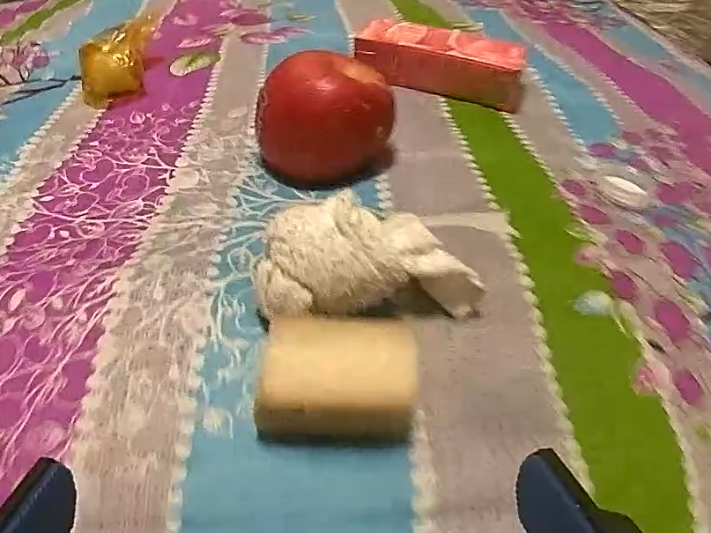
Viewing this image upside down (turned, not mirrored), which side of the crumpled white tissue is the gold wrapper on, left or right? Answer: Right
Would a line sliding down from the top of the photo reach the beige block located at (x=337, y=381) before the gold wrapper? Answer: No
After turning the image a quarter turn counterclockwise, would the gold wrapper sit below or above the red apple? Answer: Below
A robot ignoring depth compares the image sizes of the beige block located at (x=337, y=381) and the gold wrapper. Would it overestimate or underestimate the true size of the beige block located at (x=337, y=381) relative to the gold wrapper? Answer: Overestimate
